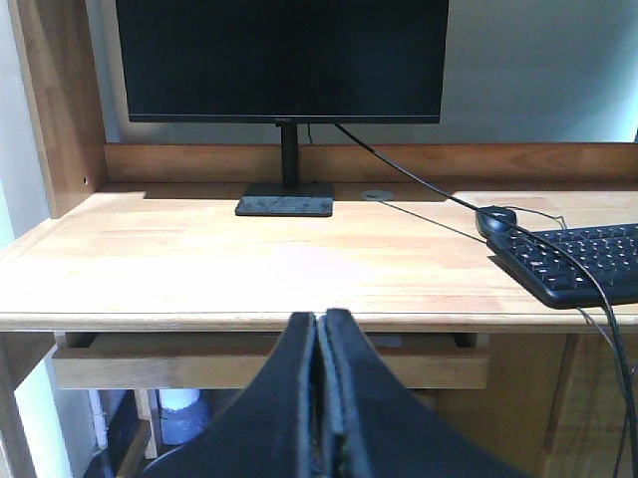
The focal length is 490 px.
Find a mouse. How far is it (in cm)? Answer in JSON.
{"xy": [493, 223], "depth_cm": 76.1}
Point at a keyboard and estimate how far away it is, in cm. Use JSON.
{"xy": [555, 273], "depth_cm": 60.0}
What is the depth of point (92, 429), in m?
1.133
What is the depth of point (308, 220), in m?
0.840
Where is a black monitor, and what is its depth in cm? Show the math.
Pixel: (281, 60)
Endpoints: (128, 107), (441, 107)
Size in the image = 441 - 128 = 313 px
Physical size ≈ 53.0 cm
Distance = focal length · physical size / size in the image = 490 · 53.0 / 313 = 83.0 cm
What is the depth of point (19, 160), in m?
0.834
